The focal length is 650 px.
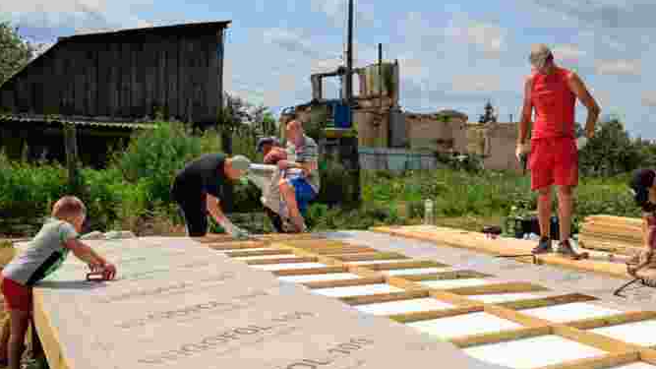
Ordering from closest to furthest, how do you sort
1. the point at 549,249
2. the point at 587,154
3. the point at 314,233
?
the point at 549,249 → the point at 314,233 → the point at 587,154

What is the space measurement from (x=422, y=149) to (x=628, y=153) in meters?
8.77

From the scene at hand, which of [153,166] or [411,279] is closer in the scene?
[411,279]

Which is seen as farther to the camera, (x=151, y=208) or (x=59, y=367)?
(x=151, y=208)

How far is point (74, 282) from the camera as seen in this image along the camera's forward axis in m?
3.59

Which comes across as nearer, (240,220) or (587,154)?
(240,220)

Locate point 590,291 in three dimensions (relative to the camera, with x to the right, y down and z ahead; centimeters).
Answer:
(142, 58, 345)

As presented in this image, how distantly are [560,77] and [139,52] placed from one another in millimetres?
14452

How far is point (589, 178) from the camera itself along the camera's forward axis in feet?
67.6

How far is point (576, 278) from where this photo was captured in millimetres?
3829

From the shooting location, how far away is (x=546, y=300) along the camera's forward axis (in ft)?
10.4

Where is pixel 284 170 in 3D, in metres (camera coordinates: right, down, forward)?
(-0.39, -0.13, 6.10)

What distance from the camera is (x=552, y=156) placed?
4.46 metres

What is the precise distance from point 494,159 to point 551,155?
30.4 metres

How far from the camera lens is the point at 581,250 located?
5031 mm

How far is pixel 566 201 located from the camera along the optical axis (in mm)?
4432

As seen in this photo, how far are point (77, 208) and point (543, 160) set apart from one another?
3.01m

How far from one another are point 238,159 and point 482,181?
37.3 feet

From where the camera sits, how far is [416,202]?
497 inches

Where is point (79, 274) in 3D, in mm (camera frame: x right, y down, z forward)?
(-1397, 501, 3870)

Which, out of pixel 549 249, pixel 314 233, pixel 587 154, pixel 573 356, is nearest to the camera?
pixel 573 356

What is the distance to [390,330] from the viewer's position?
243 cm

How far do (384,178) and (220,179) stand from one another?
1174 centimetres
